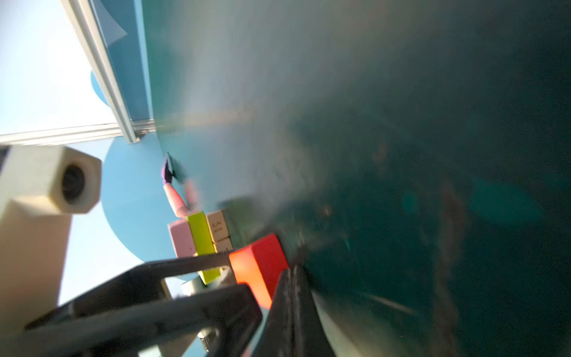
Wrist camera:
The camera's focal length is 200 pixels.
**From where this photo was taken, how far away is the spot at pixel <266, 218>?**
Looks like 4.4 in.

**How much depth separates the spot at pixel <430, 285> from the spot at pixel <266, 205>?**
The gap is 2.4 in.

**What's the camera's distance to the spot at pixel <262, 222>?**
I'd say 4.7 in.

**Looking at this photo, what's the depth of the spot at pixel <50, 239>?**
Approximately 4.3 in.

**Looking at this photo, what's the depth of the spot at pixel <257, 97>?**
Looks like 3.6 in.

